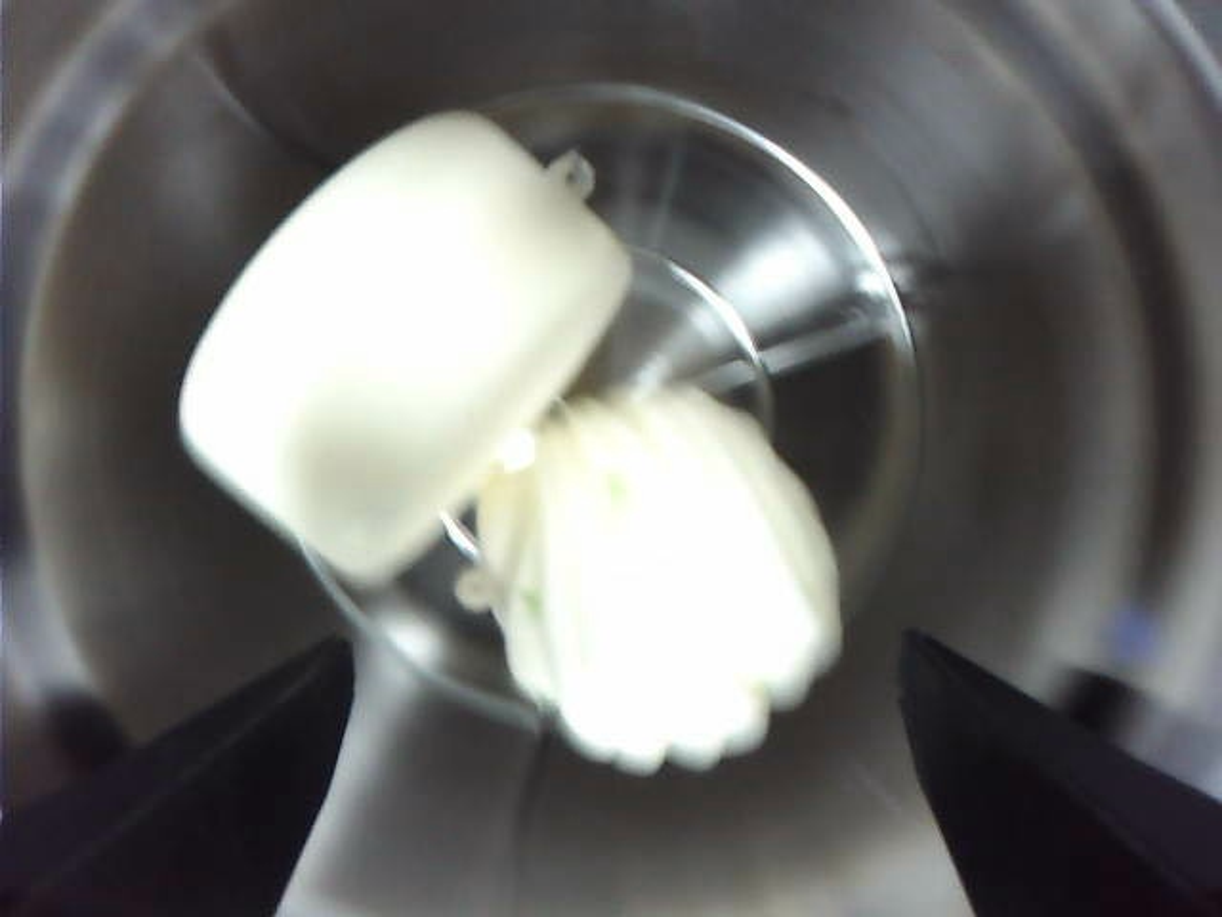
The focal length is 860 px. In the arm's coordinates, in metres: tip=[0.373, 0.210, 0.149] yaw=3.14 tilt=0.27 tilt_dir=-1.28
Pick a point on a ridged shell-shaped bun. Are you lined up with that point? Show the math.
Ridged shell-shaped bun: pixel (659, 575)
Spot straight below the gripper: (642, 610)
Gap right in the picture ≈ 0.002 m
Gap up in the picture ≈ 0.006 m
Picture right, in the arm's axes = (cos(yaw), sin(yaw)) = (cos(3.14), sin(3.14)) = (-1.000, 0.002)
Picture up, in the arm's axes = (-sin(yaw), cos(yaw)) = (-0.002, -1.000)
Move = gap right × picture right + gap up × picture up = 0.002 × (-1.000, 0.002) + 0.006 × (-0.002, -1.000) = (-0.002, -0.006) m
Goal = tip + move = (0.373, 0.210) + (-0.002, -0.006) = (0.371, 0.204) m
Length of the move = √((-0.002)² + (-0.006)²) = 0.006 m
Lined up (within 0.02 m)? 0.006 < 0.02, so yes
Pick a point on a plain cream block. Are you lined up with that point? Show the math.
Plain cream block: pixel (403, 335)
Spot straight below the gripper: (642, 610)
Gap right in the picture ≈ -0.039 m
Gap up in the picture ≈ 0.046 m
Picture right, in the arm's axes = (cos(yaw), sin(yaw)) = (cos(3.14), sin(3.14)) = (-1.000, 0.002)
Picture up, in the arm's axes = (-sin(yaw), cos(yaw)) = (-0.002, -1.000)
Move = gap right × picture right + gap up × picture up = -0.039 × (-1.000, 0.002) + 0.046 × (-0.002, -1.000) = (0.039, -0.046) m
Goal = tip + move = (0.373, 0.210) + (0.039, -0.046) = (0.412, 0.164) m
Length of the move = √(0.039² + (-0.046)²) = 0.060 m
Lined up (within 0.02 m)? 0.060 ≥ 0.02, so no
